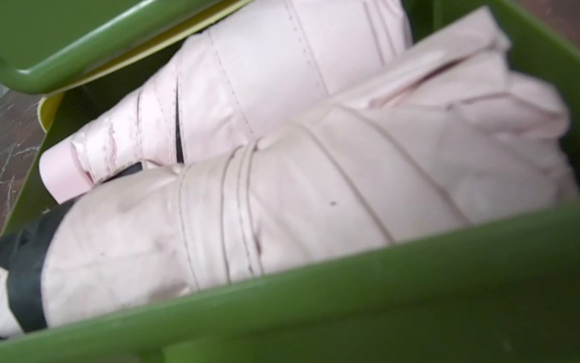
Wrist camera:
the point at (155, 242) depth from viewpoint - 8 cm
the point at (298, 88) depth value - 11 cm
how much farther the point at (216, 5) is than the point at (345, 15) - 3 cm
